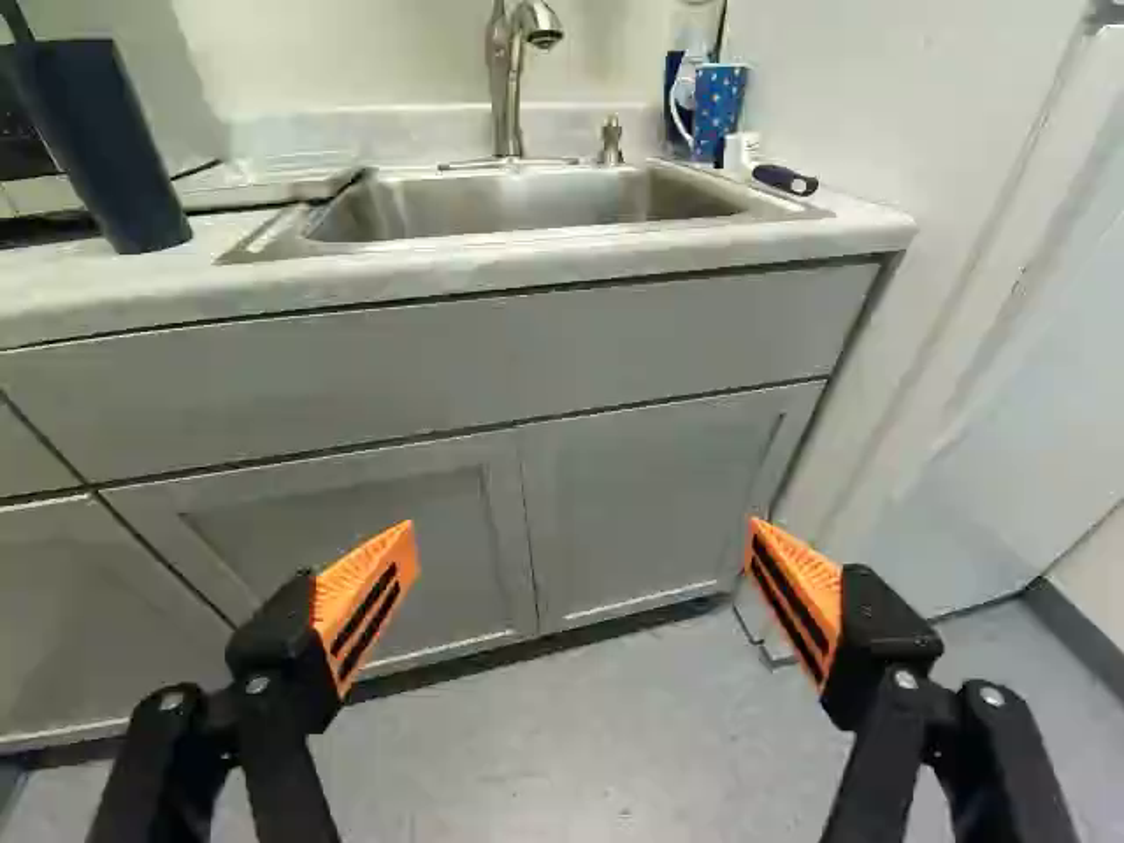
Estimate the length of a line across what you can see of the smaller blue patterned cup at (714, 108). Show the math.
True size: about 9.0 cm
Edges: (694, 96), (737, 123)
Size in the image = sqrt((737 - 694)^2 + (123 - 96)^2) = 51 px
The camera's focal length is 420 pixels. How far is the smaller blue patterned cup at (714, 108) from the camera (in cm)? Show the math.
Depth = focal length * true size / size in the image = 420 * 9.0 / 51 = 74.1 cm
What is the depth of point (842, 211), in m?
0.492
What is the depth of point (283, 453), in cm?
46.8
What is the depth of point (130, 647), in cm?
55.0
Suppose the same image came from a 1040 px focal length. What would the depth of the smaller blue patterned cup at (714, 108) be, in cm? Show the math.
Depth = focal length * true size / size in the image = 1040 * 9.0 / 51 = 183.5 cm
